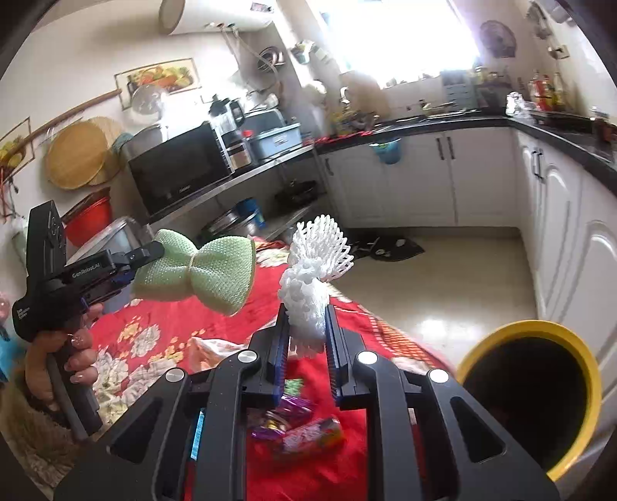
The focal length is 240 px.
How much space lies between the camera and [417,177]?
1235 millimetres

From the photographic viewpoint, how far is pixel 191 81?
113.2 cm

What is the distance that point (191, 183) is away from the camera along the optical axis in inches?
33.54

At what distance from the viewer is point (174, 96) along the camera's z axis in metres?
1.068

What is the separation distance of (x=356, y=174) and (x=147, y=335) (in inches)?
56.04

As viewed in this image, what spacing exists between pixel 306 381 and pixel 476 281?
1.101 meters

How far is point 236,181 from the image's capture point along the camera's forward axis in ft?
3.497

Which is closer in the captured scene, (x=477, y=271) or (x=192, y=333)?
(x=192, y=333)

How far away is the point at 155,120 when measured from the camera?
985 millimetres

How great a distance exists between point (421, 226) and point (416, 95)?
1.015m

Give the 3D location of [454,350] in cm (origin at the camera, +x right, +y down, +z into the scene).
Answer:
(57.7, 38.1, 73.7)

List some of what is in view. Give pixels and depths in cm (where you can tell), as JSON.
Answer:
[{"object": "tiled floor", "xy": [444, 270], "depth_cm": 113.1}, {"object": "yellow-rimmed bin", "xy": [536, 393]}, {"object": "white foam net sleeve", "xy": [312, 278]}]

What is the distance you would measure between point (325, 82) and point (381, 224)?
4.312 ft

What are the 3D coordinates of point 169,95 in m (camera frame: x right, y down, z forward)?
(-0.854, -0.987, 1.045)

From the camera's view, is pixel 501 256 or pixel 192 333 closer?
pixel 192 333

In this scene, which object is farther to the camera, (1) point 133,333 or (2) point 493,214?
(2) point 493,214

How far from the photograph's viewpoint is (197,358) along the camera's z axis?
0.956ft

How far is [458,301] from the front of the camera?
0.923m
